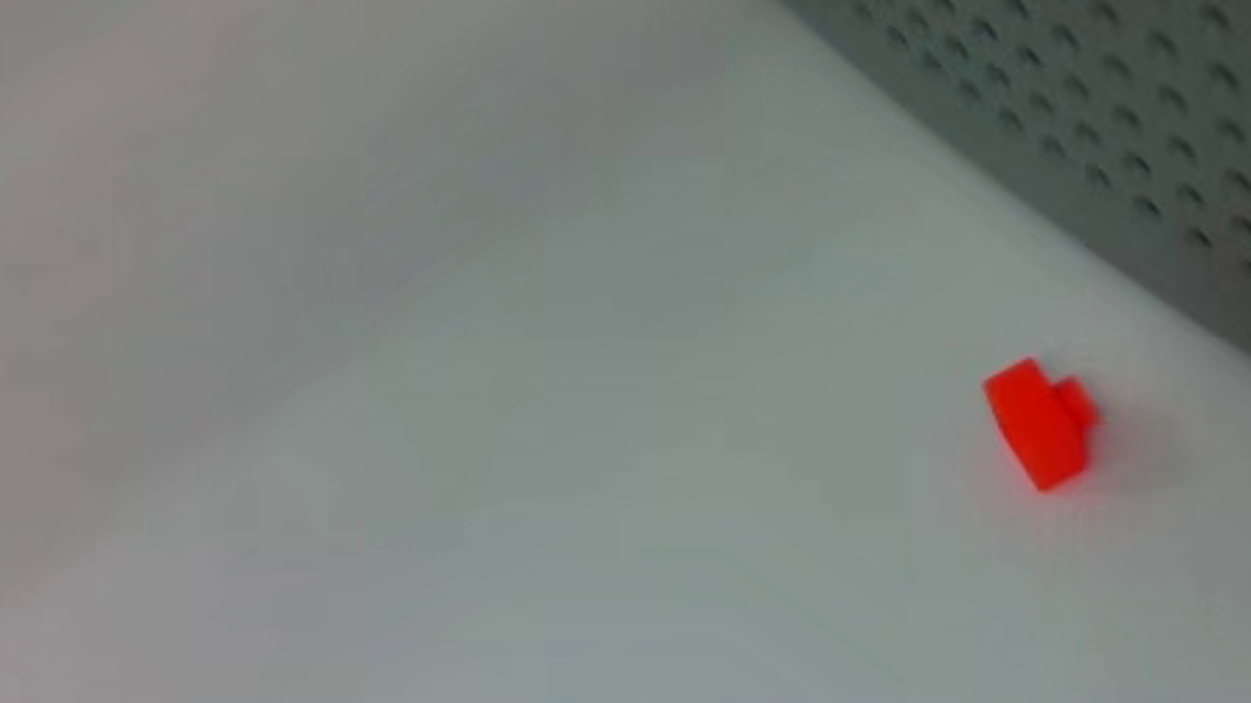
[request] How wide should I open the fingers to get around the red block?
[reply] about 0.7 inches
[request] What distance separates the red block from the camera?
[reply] about 11.0 inches
